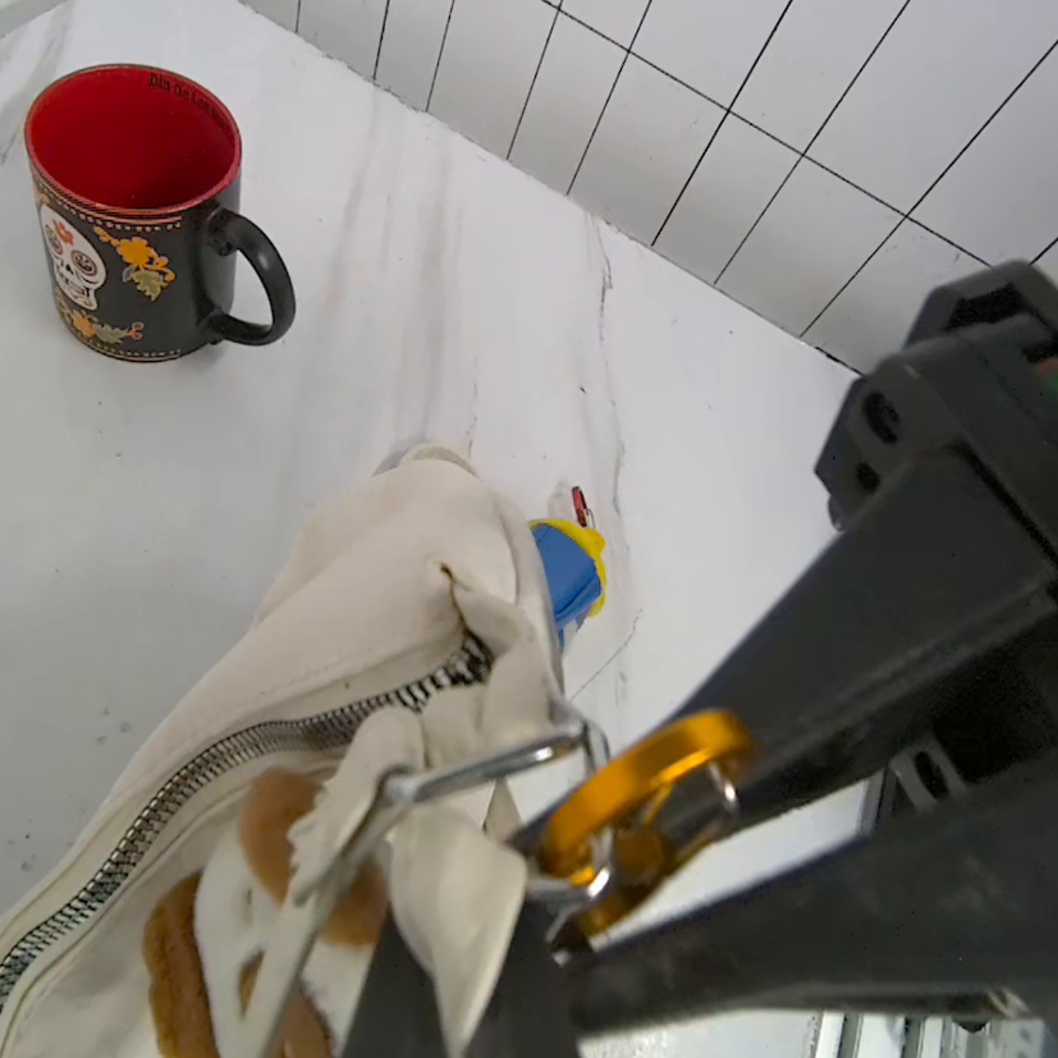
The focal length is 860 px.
Q: Any idea how wide the mug is? Give it in centimeters.
A: 9.5
